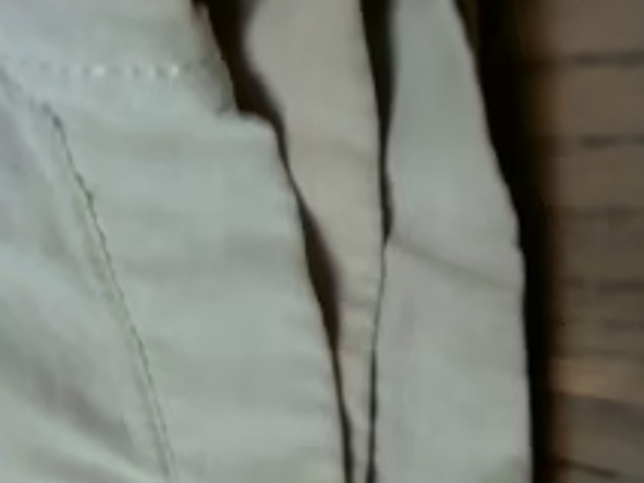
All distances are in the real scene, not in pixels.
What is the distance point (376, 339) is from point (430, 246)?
0.052 ft

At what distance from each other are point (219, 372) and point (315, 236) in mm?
28

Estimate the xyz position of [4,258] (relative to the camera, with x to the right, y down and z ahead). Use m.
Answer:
(-0.051, 0.003, 0.163)

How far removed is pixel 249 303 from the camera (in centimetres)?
13.7

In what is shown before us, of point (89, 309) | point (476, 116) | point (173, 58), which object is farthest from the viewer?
point (89, 309)

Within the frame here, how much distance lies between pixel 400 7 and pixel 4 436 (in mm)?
110

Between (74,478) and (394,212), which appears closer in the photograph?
(394,212)

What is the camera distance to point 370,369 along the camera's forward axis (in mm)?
129

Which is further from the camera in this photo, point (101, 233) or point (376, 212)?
point (101, 233)

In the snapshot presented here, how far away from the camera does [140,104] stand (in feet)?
0.451

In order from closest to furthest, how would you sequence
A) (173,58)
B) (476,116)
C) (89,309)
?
1. (476,116)
2. (173,58)
3. (89,309)

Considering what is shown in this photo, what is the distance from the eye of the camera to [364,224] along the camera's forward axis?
0.124 meters

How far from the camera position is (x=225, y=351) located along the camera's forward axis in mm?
142

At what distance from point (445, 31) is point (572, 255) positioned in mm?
30

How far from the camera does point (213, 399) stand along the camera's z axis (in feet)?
0.478

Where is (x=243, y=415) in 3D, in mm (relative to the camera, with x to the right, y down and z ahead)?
(-11, 25, 143)

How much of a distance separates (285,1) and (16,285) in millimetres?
71

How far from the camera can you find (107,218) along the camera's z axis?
0.483 feet

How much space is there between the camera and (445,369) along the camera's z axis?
0.123 m

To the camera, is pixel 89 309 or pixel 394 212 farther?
pixel 89 309

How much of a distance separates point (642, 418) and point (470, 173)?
36 millimetres

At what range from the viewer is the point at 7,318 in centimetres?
16.7

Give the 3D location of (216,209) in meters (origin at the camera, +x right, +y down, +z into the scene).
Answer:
(-0.014, -0.004, 0.136)
